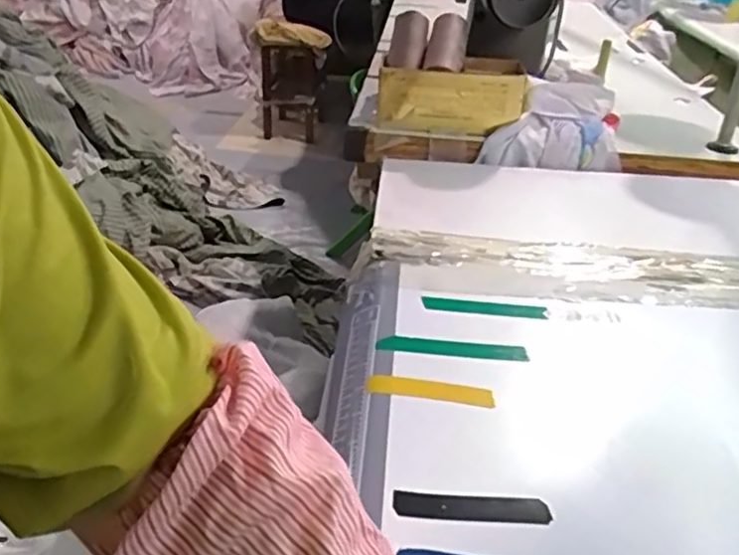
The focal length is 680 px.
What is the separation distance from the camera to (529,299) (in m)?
0.572

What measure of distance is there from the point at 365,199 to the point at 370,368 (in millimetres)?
897

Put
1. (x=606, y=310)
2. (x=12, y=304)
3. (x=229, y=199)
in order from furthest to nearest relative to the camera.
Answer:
(x=229, y=199)
(x=606, y=310)
(x=12, y=304)

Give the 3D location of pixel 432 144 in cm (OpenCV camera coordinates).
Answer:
(8.0, -16.9, 86.4)

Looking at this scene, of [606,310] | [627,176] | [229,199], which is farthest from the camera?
[229,199]

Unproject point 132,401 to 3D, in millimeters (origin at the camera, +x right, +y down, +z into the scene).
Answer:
(-86, 45, 244)

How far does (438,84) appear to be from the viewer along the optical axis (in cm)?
86.7

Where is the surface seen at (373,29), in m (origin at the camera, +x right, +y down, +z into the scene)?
(0.016, -0.915, 2.487)

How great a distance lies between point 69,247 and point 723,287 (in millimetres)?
551

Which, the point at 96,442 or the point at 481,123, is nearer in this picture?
the point at 96,442

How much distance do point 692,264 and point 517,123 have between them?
12.04 inches

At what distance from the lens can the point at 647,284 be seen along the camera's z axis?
59.9 cm

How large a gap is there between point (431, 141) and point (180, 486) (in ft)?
2.222

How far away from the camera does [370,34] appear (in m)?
2.526

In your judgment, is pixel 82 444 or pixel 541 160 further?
pixel 541 160

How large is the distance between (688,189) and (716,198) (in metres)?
0.036

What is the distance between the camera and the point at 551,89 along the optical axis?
2.932 ft

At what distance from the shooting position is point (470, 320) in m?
0.556

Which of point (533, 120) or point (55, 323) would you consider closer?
point (55, 323)

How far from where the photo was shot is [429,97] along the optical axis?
873 mm

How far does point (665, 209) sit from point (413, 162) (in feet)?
0.987

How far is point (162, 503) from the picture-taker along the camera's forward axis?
25.1 centimetres

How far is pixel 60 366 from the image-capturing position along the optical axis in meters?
0.233
